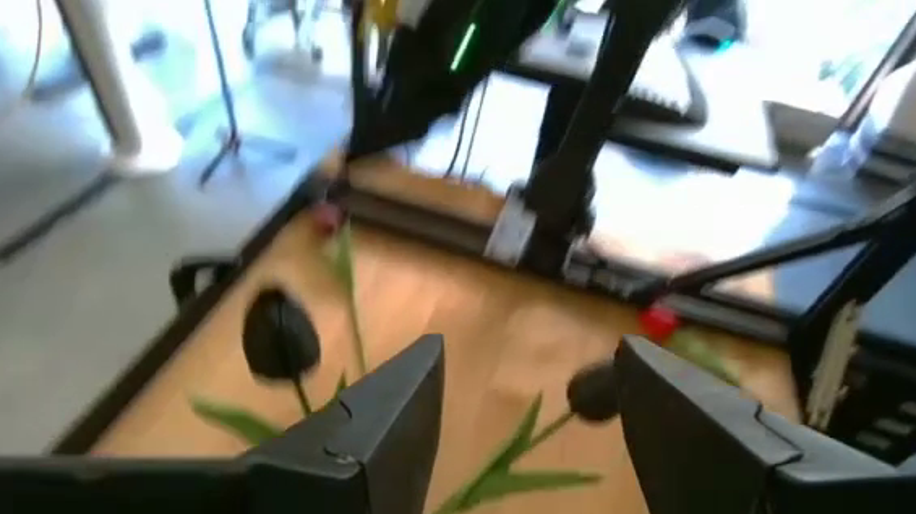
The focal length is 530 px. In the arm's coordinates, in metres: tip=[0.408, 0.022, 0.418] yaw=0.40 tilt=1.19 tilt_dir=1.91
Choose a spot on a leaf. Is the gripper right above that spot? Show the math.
Leaf: pixel (229, 417)
Going straight down, the gripper lands: below the picture
Error right in the picture ≈ -0.118 m
Error up in the picture ≈ 0.078 m
Picture right, in the arm's axes = (cos(yaw), sin(yaw)) = (cos(0.40), sin(0.40)) = (0.921, 0.389)
Picture up, in the arm's axes = (-sin(yaw), cos(yaw)) = (-0.389, 0.921)
Move = error right × picture right + error up × picture up = -0.118 × (0.921, 0.389) + 0.078 × (-0.389, 0.921) = (-0.139, 0.026) m
Target = tip + move = (0.408, 0.022) + (-0.139, 0.026) = (0.269, 0.048) m
Length of the move = √((-0.139)² + 0.026²) = 0.141 m
Lined up (within 0.02 m)? 0.141 ≥ 0.02, so no
